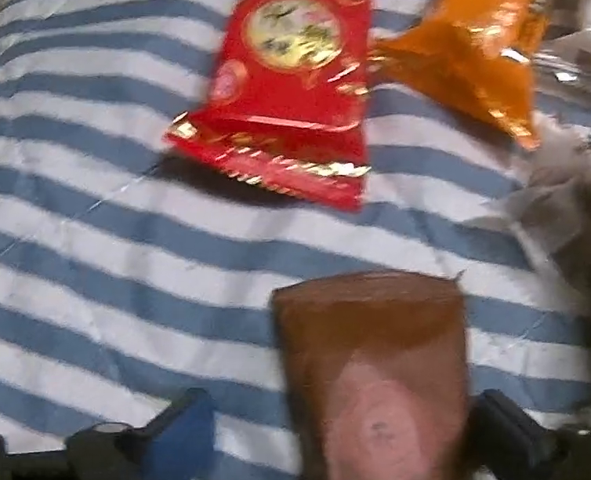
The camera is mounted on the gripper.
Of pixel (x=547, y=83) and pixel (x=346, y=362), the camera is closer to pixel (x=346, y=362).
In this image, the depth of pixel (x=445, y=298) is roughly 14.2 cm.
The z-distance from the camera to pixel (x=422, y=178) is 18.2 cm.
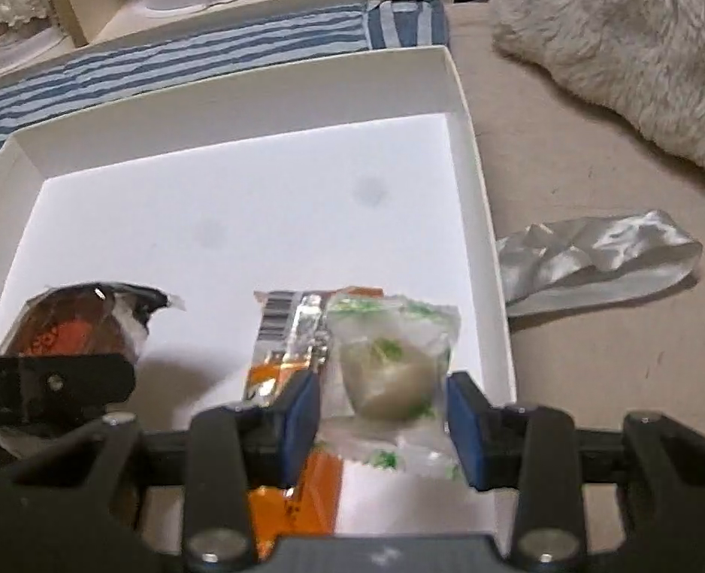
Of pixel (x=83, y=48) and pixel (x=212, y=93), the camera is closer to pixel (x=212, y=93).
In this image, the depth of pixel (x=367, y=127) is roughly 34.7 cm.
The z-distance from the camera to pixel (x=0, y=47) is 51.1 cm.
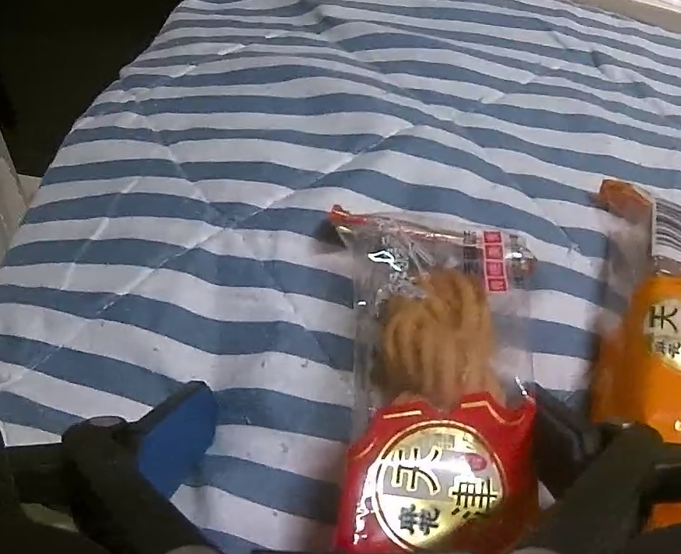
Of pixel (x=470, y=495) and pixel (x=494, y=306), the camera is closer to pixel (x=470, y=495).
In this image, the depth of pixel (x=192, y=163) is roughly 21.1 cm.
The z-distance from the camera to pixel (x=54, y=329) is 16.8 cm.
